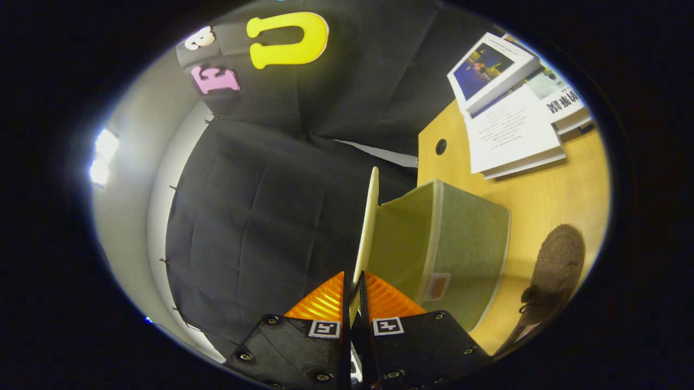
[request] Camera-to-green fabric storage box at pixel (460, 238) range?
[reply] 17.1 centimetres
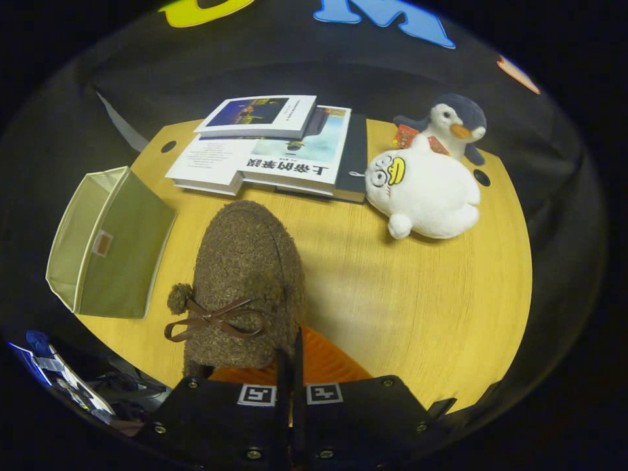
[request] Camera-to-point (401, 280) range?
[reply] 31.5 centimetres
